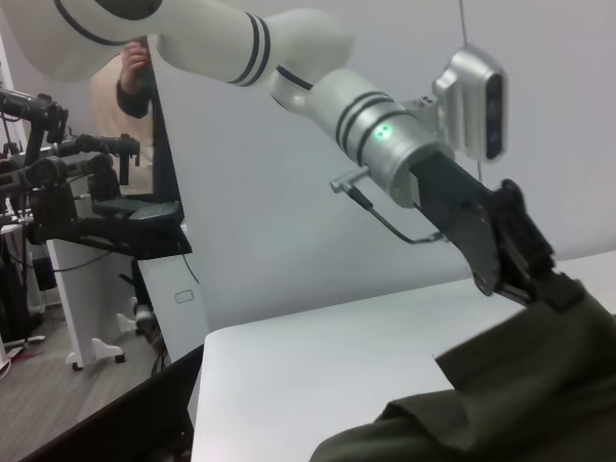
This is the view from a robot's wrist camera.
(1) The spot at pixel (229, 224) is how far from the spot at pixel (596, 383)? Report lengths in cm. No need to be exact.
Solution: 54cm
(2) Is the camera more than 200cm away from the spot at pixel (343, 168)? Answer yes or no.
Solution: No
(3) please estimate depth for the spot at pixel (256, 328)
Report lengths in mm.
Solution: 782mm
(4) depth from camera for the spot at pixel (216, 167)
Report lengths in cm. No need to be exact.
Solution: 82cm
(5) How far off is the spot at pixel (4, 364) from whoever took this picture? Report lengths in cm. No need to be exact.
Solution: 318cm
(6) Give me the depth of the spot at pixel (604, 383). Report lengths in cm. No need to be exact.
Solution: 38cm
